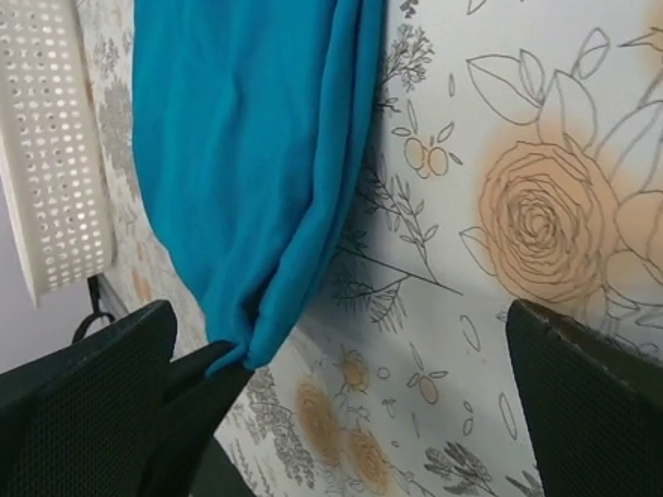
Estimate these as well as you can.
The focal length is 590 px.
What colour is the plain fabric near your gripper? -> Teal blue
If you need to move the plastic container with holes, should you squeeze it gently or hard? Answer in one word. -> Gently
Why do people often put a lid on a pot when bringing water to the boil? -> A lid keeps the heat in, so the water boils sooner.
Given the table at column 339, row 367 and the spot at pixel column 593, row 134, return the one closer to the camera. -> the spot at pixel column 593, row 134
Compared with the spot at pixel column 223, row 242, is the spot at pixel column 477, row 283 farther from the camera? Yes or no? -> no
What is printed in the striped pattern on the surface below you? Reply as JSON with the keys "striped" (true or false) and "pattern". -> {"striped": false, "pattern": "flowers and leaves"}
